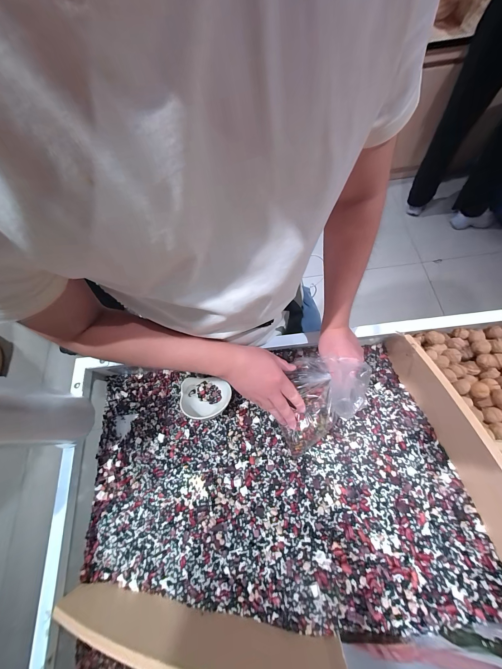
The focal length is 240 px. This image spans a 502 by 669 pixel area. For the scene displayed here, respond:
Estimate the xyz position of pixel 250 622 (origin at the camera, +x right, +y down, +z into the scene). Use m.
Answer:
(0.000, 0.429, 0.361)

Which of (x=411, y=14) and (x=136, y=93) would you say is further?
(x=411, y=14)

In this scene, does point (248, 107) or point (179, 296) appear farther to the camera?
point (179, 296)

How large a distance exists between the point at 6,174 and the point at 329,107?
0.758ft

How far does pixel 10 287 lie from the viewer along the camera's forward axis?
234mm

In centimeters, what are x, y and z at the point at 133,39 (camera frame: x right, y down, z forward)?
(-6.4, -16.1, 13.2)

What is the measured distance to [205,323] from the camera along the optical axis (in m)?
0.341

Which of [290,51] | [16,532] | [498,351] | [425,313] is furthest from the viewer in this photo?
[425,313]

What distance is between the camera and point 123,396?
617 millimetres

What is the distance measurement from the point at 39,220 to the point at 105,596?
83.2 cm

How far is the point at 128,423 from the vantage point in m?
0.585

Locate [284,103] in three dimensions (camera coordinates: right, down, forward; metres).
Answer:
(0.025, -0.172, 0.180)

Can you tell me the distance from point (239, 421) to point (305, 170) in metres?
0.443

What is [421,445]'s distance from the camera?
449mm

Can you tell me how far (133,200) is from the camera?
0.615ft

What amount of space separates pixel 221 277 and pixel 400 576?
0.484m

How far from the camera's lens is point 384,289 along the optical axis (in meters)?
1.674

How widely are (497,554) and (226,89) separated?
25.53 inches

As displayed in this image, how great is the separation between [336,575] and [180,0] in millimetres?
600

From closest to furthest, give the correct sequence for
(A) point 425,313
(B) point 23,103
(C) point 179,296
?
1. (B) point 23,103
2. (C) point 179,296
3. (A) point 425,313

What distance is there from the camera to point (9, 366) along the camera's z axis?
4.571 feet

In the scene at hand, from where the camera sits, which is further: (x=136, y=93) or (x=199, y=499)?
(x=199, y=499)

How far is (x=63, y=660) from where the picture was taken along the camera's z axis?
40.2 centimetres
